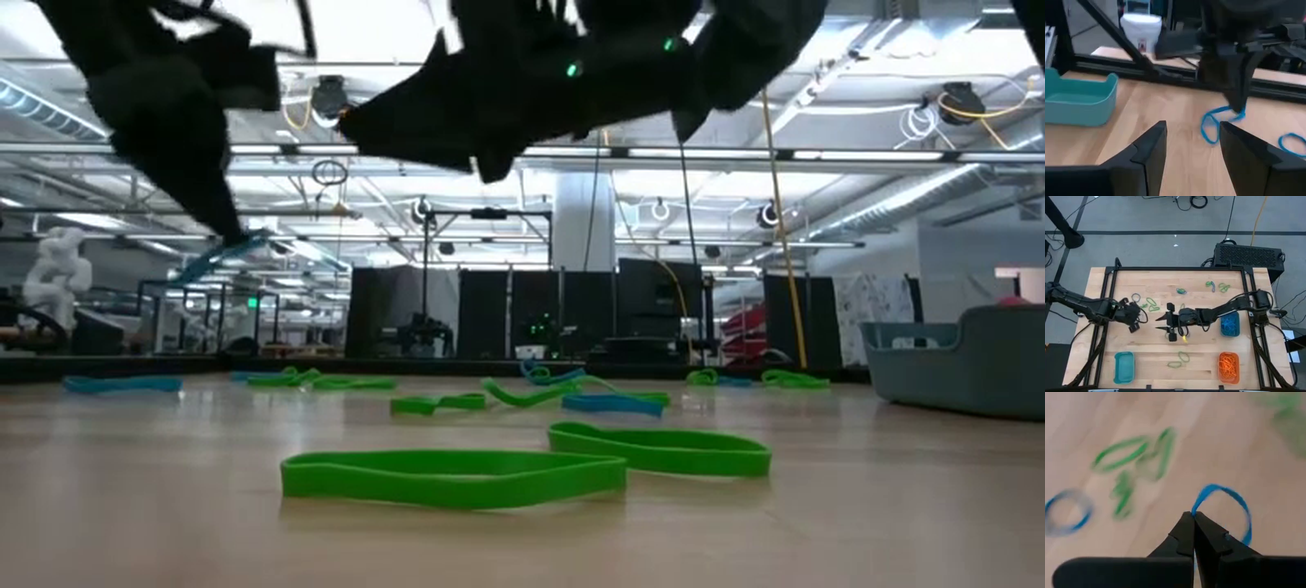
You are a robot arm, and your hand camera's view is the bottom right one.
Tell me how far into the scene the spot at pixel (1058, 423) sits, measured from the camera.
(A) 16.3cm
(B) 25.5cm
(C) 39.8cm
(B) 25.5cm
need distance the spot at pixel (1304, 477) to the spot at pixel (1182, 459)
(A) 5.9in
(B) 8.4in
(A) 5.9in
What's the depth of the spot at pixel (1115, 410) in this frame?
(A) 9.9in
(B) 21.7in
(A) 9.9in
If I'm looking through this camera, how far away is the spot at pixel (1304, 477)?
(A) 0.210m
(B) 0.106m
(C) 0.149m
(A) 0.210m
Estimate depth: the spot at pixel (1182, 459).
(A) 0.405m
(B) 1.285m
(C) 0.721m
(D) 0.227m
(D) 0.227m
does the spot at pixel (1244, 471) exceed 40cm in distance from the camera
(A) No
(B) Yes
(A) No
